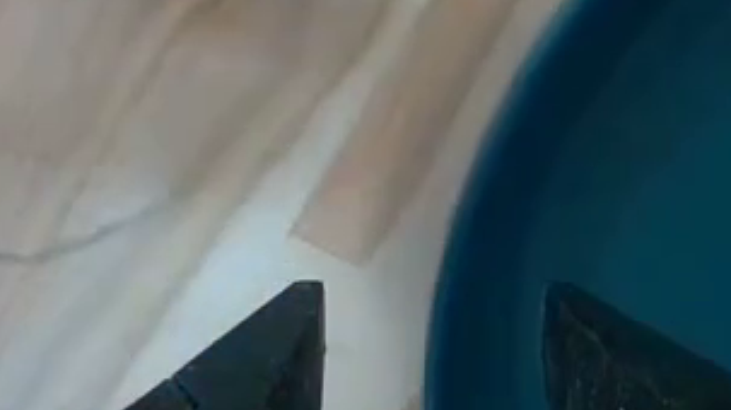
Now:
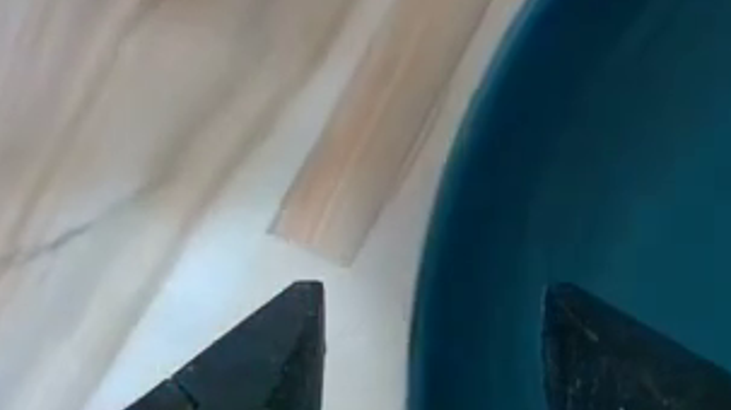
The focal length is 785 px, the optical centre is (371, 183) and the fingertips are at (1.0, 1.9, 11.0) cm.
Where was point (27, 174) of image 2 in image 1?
[69, 174]
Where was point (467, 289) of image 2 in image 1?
[478, 289]
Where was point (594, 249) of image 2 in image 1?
[601, 250]
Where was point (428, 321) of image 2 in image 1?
[444, 320]
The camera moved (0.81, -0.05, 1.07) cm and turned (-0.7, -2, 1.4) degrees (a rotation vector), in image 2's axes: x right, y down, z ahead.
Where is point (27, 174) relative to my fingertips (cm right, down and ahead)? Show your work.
Match in image 1: (69, 174)
Lens distortion: small
With the camera's turn undone = (69, 174) rotated by (0.7, 2, -1.4) degrees = (100, 172)
Shift in x = 100 - 27 = 73 px
Pixels from centre = 100 - 371 = -271 px
Depth = (focal length · move right - pixels from centre · move ahead) / shift = (785 · 0.81 - (-271) · 1.07) / 73 = (635.85 - (-289.97)) / 73 = 925.82 / 73 = 12.7 cm
Right of the camera = (x - centre x) · depth / focal length = (27 - 371) · 12.7 / 785 = -5.6 cm
Down from the camera = (y - centre y) · depth / focal length = (174 - 183) · 12.7 / 785 = -0.1 cm
From the fingertips = (right, down, depth) - fingertips = (-5.6, -0.1, 12.7) - (1.0, 1.9, 11.0) = (-6.6, -2.0, 1.7) cm
Is that point where the fingertips would close? no
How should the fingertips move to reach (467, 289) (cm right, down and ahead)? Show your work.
Match in image 1: (478, 289)
Lens distortion: small
With the camera's turn undone = (478, 289) rotated by (0.7, 2, -1.4) degrees = (508, 277)
Shift in x = 508 - 467 = 41 px
Pixels from centre = 508 - 371 = 137 px
Depth = (focal length · move right - pixels from centre · move ahead) / shift = (785 · 0.81 - 137 · 1.07) / 41 = (635.85 - 146.59) / 41 = 489.26 / 41 = 11.9 cm
Right of the camera = (x - centre x) · depth / focal length = (467 - 371) · 11.9 / 785 = 1.5 cm
Down from the camera = (y - centre y) · depth / focal length = (289 - 183) · 11.9 / 785 = 1.6 cm
From the fingertips = (right, down, depth) - fingertips = (1.5, 1.6, 11.9) - (1.0, 1.9, 11.0) = (0.5, -0.3, 0.9) cm
Is that point where the fingertips would close? maybe
